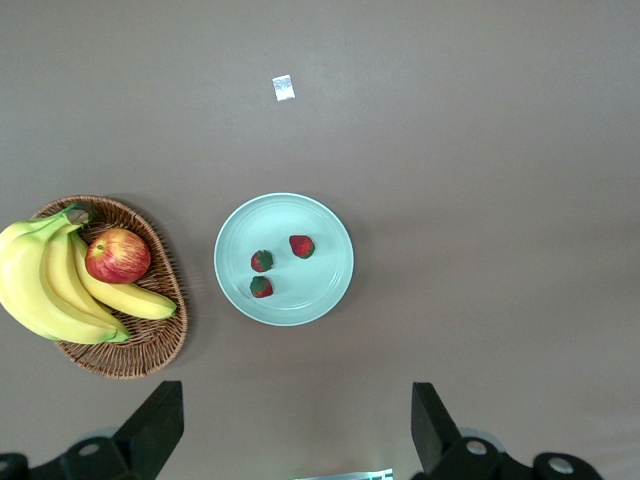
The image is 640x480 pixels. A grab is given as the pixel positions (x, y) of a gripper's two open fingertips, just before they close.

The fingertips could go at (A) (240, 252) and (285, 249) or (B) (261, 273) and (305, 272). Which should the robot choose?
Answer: A

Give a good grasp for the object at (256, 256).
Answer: [[247, 250], [279, 265]]

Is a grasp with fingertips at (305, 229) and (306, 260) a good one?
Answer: Yes

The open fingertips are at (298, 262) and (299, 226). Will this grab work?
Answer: Yes

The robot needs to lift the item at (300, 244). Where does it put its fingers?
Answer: [[301, 261], [302, 228]]

